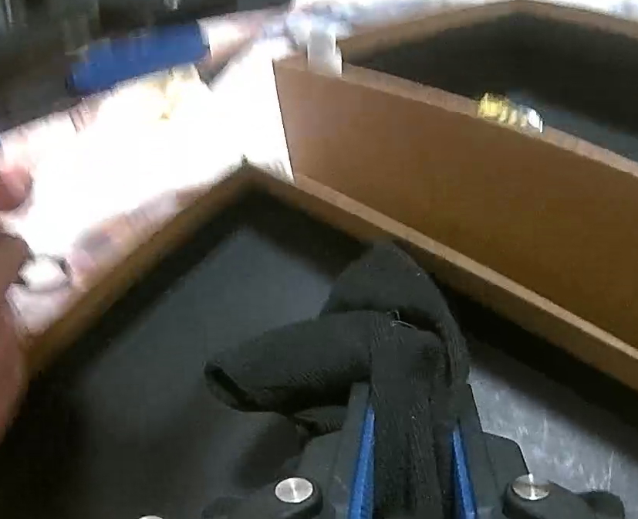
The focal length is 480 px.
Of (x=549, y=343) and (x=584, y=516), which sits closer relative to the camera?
(x=584, y=516)

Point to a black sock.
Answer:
(388, 326)

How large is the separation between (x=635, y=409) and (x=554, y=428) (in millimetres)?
28

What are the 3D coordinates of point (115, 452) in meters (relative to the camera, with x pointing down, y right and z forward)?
(0.066, -0.075, 0.148)

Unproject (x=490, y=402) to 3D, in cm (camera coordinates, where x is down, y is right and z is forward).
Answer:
(4.4, 5.1, 13.3)

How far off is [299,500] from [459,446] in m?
0.036

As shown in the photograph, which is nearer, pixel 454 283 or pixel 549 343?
pixel 549 343

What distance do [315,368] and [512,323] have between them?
0.072 metres

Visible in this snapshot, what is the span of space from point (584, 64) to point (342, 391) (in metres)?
0.295

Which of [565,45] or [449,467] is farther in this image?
[565,45]

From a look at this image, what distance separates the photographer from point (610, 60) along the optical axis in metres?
0.261

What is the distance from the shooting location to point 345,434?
9.3 centimetres

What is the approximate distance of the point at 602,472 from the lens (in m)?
0.107

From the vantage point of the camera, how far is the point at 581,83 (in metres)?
0.287

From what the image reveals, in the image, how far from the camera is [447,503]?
0.086 m

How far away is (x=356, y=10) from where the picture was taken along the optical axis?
1.412 ft

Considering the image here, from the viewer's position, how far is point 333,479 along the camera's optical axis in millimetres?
80

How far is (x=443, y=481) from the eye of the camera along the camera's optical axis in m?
0.088
